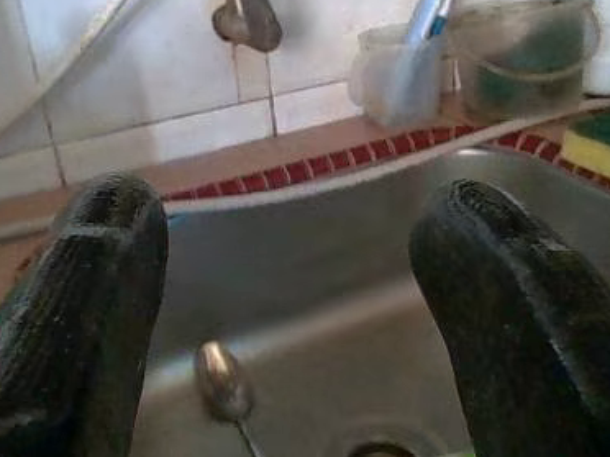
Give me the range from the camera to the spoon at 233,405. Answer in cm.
Around 52.4 cm.
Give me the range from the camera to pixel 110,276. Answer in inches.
About 2.9 in from the camera.
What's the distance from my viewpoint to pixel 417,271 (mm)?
Pixel 417,271 sits about 112 mm away.
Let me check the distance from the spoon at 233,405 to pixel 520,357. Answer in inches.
I'd say 18.5 in.
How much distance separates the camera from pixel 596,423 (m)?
Roughly 0.064 m.
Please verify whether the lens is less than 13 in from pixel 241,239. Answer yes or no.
No.
